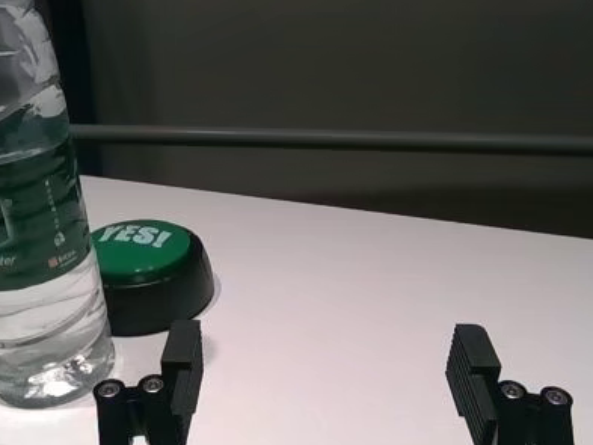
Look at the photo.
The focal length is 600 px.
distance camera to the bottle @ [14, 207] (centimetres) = 21.7
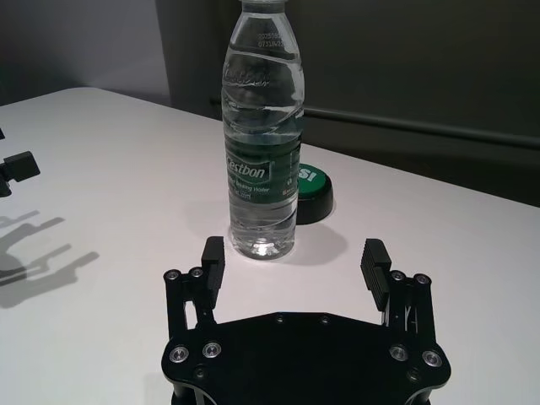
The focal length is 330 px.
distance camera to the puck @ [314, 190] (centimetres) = 35.3
